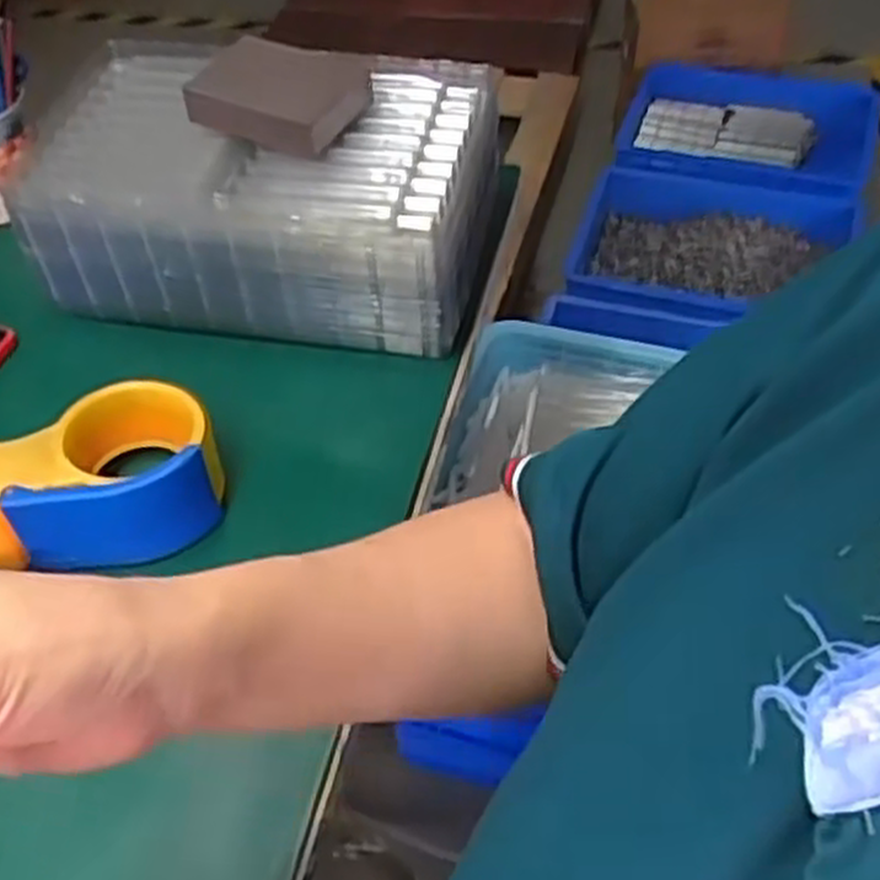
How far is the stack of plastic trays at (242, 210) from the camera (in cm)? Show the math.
Opposite edges: (20, 170), (489, 225)
Physical span ≈ 31.5 cm
Span in pixels = sqrt((489 - 20)^2 + (225 - 170)^2) = 472 px
Focal length ≈ 980 px
Distance = focal length * physical span / span in pixels = 980 * 31.5 / 472 = 65.4 cm
